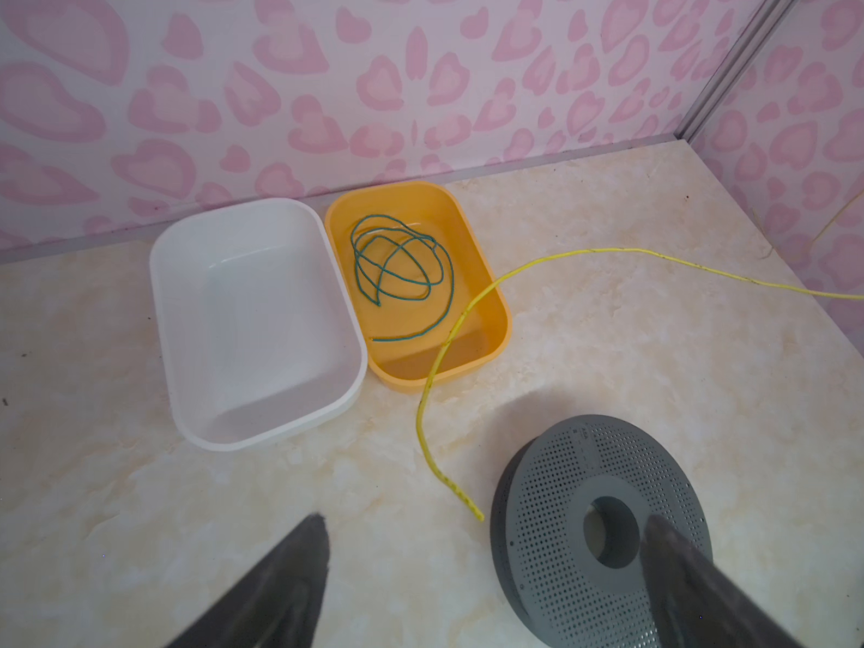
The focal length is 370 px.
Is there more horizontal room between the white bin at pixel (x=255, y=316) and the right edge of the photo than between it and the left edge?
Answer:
Yes
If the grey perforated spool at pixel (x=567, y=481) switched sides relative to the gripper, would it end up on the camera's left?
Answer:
Yes
